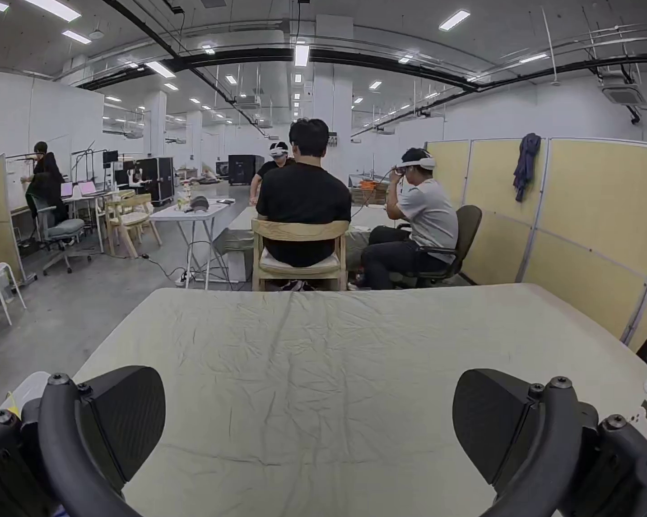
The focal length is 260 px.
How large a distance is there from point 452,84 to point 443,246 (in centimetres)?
658.2

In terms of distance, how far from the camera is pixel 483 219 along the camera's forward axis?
81.17 inches

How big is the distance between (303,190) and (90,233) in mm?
4311

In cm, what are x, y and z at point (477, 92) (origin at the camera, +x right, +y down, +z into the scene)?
(453.9, -469.0, 552.7)

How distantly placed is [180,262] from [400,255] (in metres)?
2.182

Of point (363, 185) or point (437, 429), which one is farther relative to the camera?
point (363, 185)

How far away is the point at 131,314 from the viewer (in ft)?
2.477

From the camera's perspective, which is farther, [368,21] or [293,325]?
[368,21]

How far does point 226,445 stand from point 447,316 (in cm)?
84.5

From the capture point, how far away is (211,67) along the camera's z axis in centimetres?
542.0

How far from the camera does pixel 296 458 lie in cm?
40.7

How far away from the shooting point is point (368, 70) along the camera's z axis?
5.734 metres

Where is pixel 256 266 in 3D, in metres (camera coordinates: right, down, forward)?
(-0.393, 0.051, 1.468)

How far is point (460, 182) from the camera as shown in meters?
2.385

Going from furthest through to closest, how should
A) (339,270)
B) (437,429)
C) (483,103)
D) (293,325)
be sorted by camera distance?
(483,103), (339,270), (293,325), (437,429)

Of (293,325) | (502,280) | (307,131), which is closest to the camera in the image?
(293,325)

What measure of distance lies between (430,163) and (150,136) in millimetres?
7679

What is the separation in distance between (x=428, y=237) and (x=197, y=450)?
1574 mm

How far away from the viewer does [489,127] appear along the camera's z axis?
5929 mm

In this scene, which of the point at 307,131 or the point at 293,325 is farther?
the point at 307,131

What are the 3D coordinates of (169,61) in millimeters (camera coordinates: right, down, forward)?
(-3526, -4514, 3985)

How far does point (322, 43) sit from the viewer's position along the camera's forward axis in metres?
4.883

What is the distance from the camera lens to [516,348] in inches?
27.01
